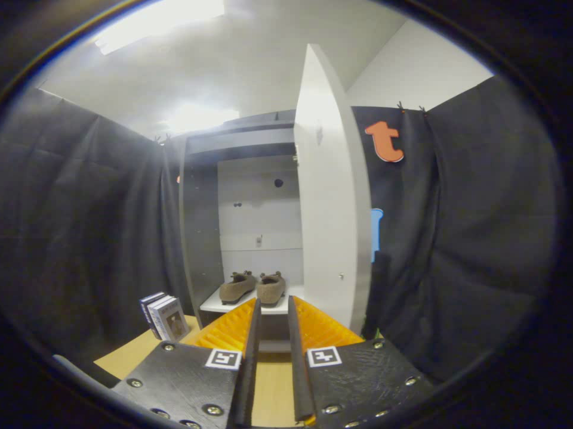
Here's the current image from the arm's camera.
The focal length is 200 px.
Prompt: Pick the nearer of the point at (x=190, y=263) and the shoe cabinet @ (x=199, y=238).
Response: point at (x=190, y=263)

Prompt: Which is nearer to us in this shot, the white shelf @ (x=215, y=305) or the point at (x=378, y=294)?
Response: white shelf @ (x=215, y=305)

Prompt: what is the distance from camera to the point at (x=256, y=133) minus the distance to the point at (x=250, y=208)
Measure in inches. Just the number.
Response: -9.5

